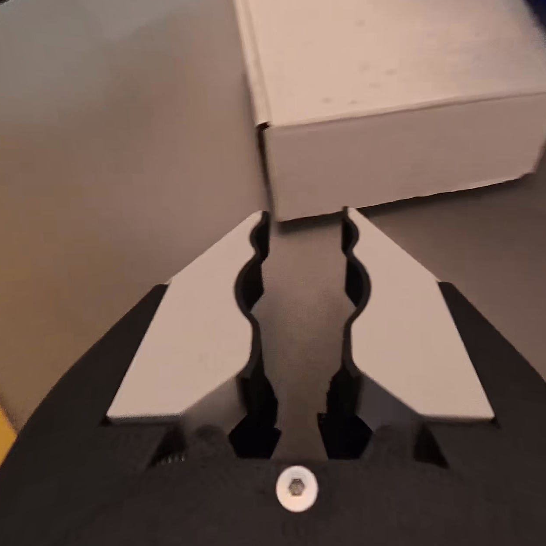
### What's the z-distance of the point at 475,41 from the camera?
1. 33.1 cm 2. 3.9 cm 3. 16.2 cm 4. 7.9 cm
3.

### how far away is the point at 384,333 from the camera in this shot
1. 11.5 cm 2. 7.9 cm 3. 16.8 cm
2.

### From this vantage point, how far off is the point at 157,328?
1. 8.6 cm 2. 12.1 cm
1.

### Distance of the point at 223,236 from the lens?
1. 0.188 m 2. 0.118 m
2.

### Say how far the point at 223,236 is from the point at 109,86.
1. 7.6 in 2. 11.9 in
1.

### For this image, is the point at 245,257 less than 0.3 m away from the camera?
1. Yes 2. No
1.

